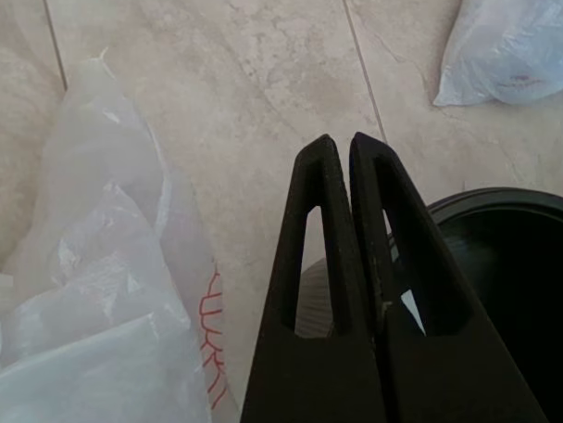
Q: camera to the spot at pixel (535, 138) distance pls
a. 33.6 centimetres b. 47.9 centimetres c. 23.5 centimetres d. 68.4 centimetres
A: d
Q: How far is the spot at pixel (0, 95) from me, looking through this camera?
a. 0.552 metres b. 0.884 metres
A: a
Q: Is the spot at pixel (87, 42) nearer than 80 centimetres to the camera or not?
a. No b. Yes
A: b
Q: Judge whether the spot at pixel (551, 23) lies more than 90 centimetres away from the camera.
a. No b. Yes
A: a
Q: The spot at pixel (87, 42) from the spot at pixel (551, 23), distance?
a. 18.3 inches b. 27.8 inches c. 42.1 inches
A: a
